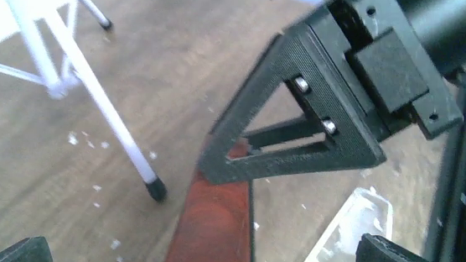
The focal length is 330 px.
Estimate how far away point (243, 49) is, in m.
0.55
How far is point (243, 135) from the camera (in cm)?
20.4
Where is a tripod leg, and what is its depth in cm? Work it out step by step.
Pixel: (156, 187)
Opposite edges: (49, 13), (162, 198)
Size in pixels = sqrt((162 - 49)^2 + (198 - 13)^2) = 217 px
Actual size ≈ 21.4 cm
Depth = focal length * actual size / size in pixels = 330 * 21.4 / 217 = 32.5 cm
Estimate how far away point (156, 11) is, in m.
0.64
